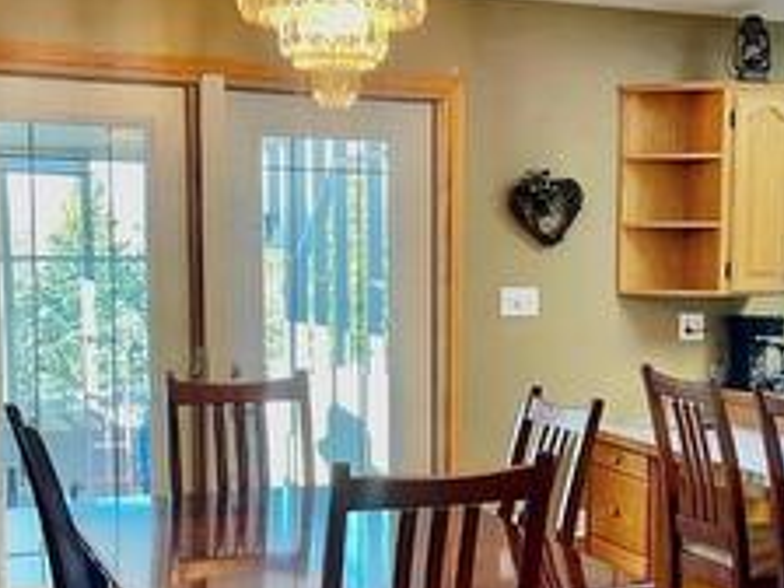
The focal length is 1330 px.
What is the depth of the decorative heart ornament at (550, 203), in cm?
490.2
